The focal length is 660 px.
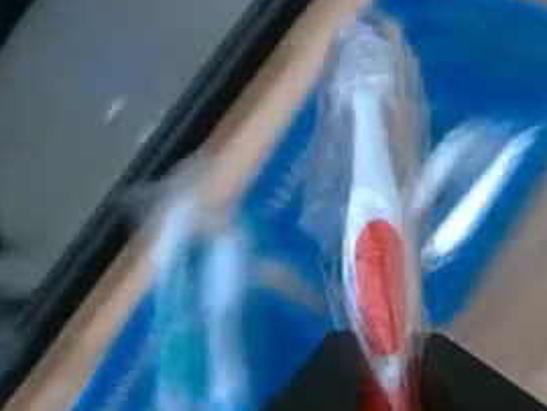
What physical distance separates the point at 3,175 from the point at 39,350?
5.820 ft

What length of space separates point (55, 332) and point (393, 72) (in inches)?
14.25

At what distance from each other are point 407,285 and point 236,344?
0.586ft

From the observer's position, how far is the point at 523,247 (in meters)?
0.297

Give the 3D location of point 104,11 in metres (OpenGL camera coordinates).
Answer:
(-0.515, 0.594, -2.125)

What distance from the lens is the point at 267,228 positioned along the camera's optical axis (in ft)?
1.076

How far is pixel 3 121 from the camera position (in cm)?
217.9

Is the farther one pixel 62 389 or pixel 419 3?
pixel 62 389

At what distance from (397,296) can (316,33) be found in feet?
1.099

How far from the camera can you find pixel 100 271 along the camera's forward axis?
1.420 feet

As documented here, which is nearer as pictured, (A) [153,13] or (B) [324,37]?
(B) [324,37]

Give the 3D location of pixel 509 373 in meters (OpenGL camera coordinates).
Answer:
(0.104, -0.074, -0.279)

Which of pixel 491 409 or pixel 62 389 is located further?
pixel 62 389

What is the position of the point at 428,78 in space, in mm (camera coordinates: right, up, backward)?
(84, 68, -356)

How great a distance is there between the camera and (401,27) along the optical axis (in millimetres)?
340

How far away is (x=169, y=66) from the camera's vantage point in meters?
1.869

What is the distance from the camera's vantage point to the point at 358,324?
105mm

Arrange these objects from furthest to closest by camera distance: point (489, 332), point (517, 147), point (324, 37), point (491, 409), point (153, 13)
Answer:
1. point (153, 13)
2. point (324, 37)
3. point (517, 147)
4. point (489, 332)
5. point (491, 409)

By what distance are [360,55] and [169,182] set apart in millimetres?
307

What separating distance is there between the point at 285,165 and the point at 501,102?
0.372 feet

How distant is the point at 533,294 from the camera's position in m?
0.287

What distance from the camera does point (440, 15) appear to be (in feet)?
1.065

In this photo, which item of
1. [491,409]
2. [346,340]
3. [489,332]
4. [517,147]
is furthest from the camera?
[517,147]
